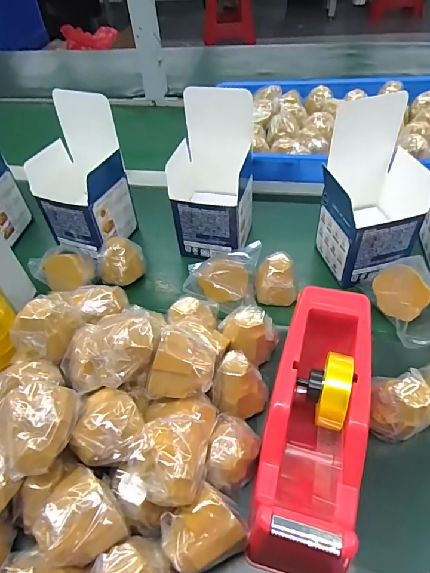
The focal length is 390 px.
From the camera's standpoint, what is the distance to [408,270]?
1.304 feet

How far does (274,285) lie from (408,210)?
0.168 m

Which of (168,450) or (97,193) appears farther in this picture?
(97,193)

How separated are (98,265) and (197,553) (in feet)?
1.054

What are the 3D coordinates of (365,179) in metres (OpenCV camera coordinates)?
(0.170, -0.121, 0.441)

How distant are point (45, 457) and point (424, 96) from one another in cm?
71.0

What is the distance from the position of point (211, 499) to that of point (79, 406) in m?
0.117

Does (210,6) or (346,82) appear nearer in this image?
(346,82)

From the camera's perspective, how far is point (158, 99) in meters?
0.781

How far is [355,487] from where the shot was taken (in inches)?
10.70

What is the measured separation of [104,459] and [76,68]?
1.483 metres

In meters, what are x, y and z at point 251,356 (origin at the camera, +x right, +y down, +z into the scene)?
(0.035, 0.068, 0.380)

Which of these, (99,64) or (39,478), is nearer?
(39,478)

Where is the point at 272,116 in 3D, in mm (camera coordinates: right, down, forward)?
(94, -279, 640)

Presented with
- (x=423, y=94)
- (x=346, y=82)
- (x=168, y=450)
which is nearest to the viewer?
(x=168, y=450)

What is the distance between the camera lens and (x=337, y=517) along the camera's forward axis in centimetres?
26.3

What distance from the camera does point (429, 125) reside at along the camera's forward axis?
22.76 inches

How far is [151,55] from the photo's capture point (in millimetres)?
700

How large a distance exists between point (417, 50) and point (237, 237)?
695 millimetres

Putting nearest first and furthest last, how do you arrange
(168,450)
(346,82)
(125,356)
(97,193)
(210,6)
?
(168,450)
(125,356)
(97,193)
(346,82)
(210,6)

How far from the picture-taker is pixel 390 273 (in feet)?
1.332

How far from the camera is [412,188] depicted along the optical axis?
0.412 metres

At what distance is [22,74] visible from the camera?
1155 mm
